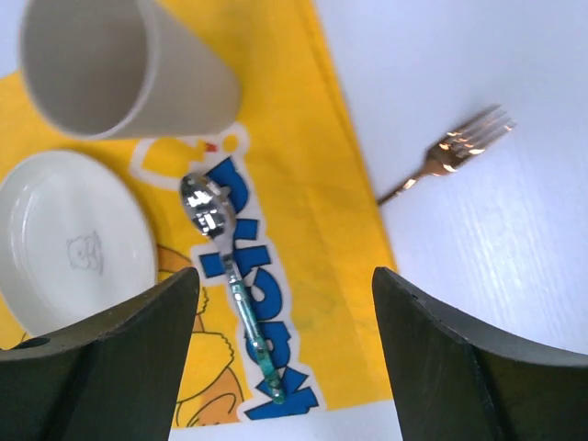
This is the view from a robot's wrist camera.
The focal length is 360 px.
how much further forward from the gripper tips to the fork
Measure in cm. A rough figure will do. Don't use digits.
Twelve centimetres.
Which direction, left or right, aligns the end effector with the spoon at 209,209?
Left.
How much further along its pointing direction must the tool tip go to reach the level of the spoon at 209,209? Measure in cm. A rough figure will do. Don't use digits.
Twelve centimetres.
right of the claw: the fork? True or false?
True.
teleop check: sideways distance from claw to the cup? Measure in cm. A rough figure will do. Don't use digits.
Left: twelve centimetres.
How far does the arm still need to advance before the fingertips are even with the cup? Measure in cm. A rough figure will do. Don't use digits.
Fifteen centimetres.
